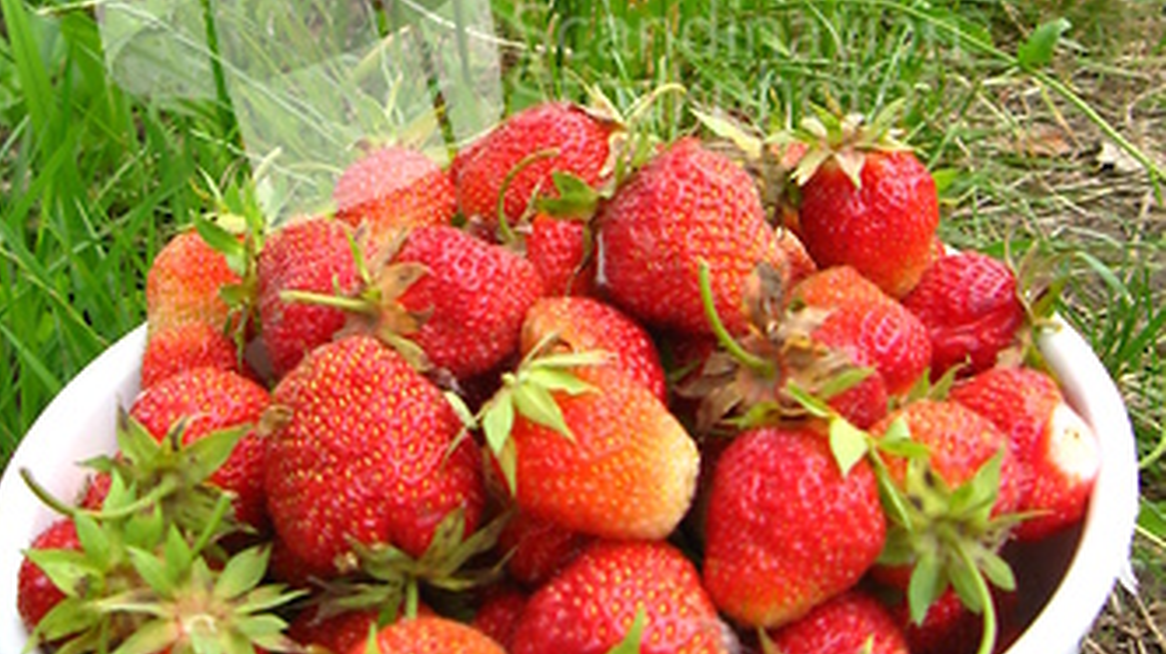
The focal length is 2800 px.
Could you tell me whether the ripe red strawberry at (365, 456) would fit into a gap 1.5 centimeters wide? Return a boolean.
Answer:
false
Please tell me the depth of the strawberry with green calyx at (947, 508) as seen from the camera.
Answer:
Approximately 48.0 centimeters.
